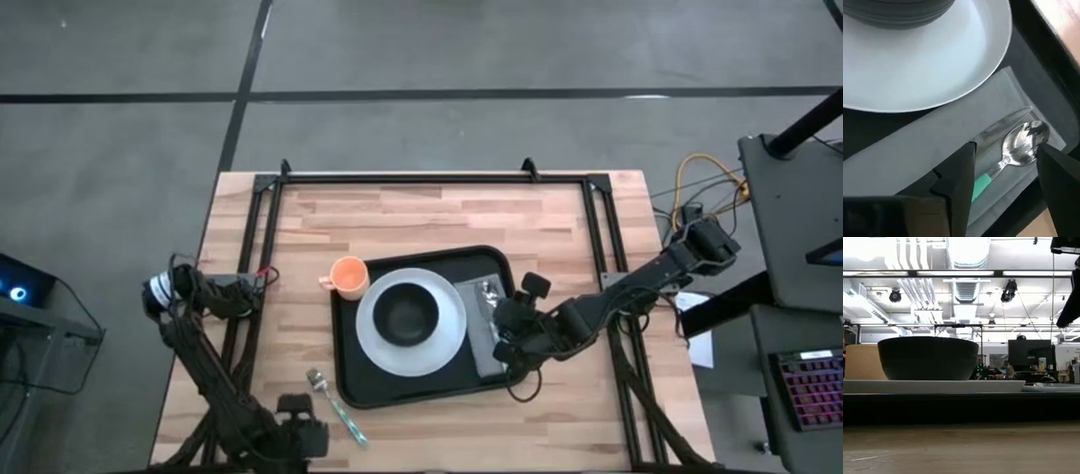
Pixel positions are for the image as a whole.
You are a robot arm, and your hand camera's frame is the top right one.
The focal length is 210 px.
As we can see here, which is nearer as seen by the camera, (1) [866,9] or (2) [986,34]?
(1) [866,9]

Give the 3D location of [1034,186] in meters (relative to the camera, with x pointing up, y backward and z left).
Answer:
(-0.073, -0.220, -0.078)

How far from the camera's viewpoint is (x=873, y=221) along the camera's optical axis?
3.6cm

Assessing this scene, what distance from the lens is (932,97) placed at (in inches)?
8.87

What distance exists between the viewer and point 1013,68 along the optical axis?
268 millimetres

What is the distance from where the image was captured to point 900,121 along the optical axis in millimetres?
221

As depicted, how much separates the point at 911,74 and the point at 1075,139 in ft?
0.692

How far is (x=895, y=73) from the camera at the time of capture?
0.229 m

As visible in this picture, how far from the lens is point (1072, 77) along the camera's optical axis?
0.268m

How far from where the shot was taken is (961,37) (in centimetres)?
26.0

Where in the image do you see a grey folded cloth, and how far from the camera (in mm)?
(900,164), 198 mm

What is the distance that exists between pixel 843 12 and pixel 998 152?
18.5cm

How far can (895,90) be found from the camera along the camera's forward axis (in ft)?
0.728

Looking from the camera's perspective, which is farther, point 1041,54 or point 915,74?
point 1041,54

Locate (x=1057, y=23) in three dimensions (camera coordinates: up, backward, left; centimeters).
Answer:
(14.9, -31.6, -15.1)

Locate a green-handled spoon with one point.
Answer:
(1021, 143)

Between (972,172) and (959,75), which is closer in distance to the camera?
(972,172)

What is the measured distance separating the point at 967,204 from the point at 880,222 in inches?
2.12

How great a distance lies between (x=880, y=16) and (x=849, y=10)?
2.5cm
